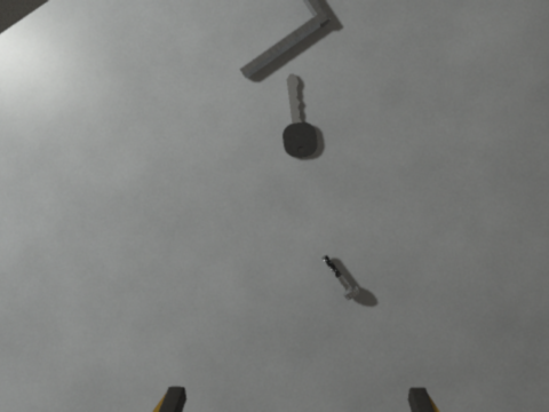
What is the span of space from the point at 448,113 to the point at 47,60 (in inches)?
9.89

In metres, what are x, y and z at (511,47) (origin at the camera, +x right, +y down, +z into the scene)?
(0.140, -0.093, 0.210)

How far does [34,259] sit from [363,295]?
21.2cm

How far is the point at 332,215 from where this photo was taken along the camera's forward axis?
9.08 inches

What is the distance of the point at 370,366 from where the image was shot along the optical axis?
9.11 inches

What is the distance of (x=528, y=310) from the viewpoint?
21.5 cm

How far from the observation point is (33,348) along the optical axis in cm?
26.4

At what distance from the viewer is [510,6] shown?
0.687 feet

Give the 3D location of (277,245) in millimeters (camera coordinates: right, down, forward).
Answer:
(3, 25, 237)

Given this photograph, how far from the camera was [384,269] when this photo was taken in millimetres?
227

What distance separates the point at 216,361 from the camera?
0.246m

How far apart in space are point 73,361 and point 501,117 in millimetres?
309

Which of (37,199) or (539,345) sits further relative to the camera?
(37,199)

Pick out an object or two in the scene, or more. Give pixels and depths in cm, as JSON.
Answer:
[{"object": "bolt", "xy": [348, 288], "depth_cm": 22.4}, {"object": "hex key", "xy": [289, 39], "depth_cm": 22.3}]

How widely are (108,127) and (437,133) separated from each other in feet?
0.668

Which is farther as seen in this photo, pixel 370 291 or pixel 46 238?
pixel 46 238

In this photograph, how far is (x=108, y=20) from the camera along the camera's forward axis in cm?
24.6
